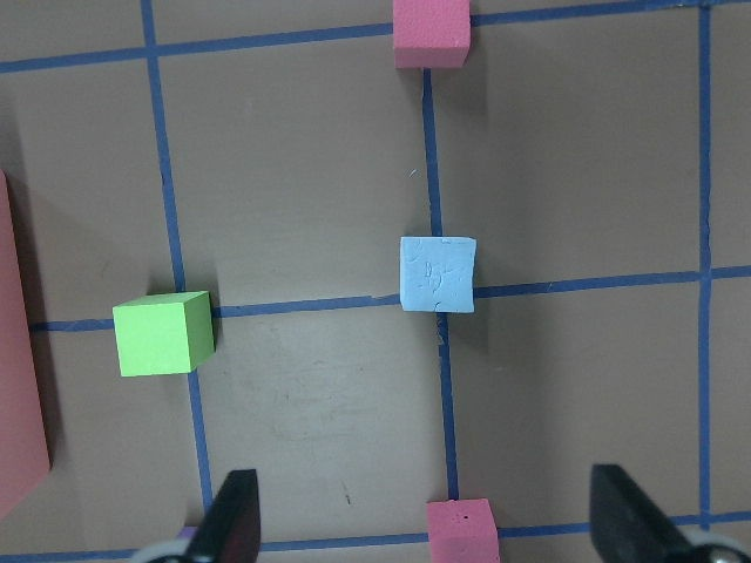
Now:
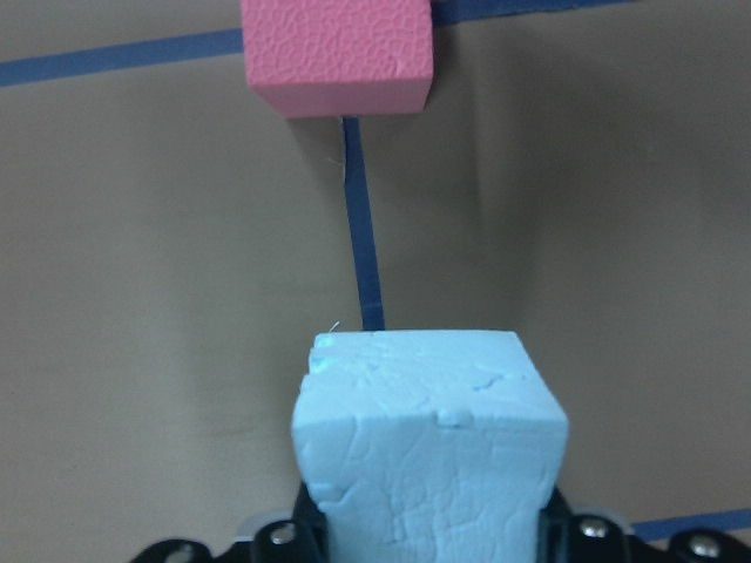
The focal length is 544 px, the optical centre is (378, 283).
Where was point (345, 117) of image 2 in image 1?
[425, 68]
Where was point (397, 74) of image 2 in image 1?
[455, 45]
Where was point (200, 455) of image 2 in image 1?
[341, 237]
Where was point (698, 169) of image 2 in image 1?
[595, 100]
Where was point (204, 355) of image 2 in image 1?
[347, 186]
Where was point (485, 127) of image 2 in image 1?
[491, 75]
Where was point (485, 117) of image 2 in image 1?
[492, 71]
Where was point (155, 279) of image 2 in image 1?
[326, 146]
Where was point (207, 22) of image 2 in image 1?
[360, 20]
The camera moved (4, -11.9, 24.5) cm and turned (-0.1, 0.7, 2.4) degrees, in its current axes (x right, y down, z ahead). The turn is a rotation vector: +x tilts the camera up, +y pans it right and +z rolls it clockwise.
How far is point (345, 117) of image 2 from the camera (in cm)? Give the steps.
Match in image 1: (425, 68)
Lens distortion: small
Corrected for the turn = (425, 68) rotated by (0.1, -0.7, -2.4) degrees = (409, 65)
Disparity in x = 409 - 345 = 64 px
Pixels from centre = 409 - 378 = 31 px
Depth = (focal length × move right - pixels from centre × move ahead) / disparity = (544 × 4 - 31 × 24.5) / 64 = (2176 - 759.5) / 64 = 1416.5 / 64 = 22.1 cm
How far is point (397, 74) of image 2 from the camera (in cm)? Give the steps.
Match in image 1: (455, 45)
Lens distortion: small
Corrected for the turn = (455, 45) rotated by (0.1, -0.7, -2.4) degrees = (438, 41)
Disparity in x = 438 - 397 = 41 px
Pixels from centre = 438 - 378 = 60 px
Depth = (focal length × move right - pixels from centre × move ahead) / disparity = (544 × 4 - 60 × 24.5) / 41 = (2176 - 1470) / 41 = 706 / 41 = 17.2 cm
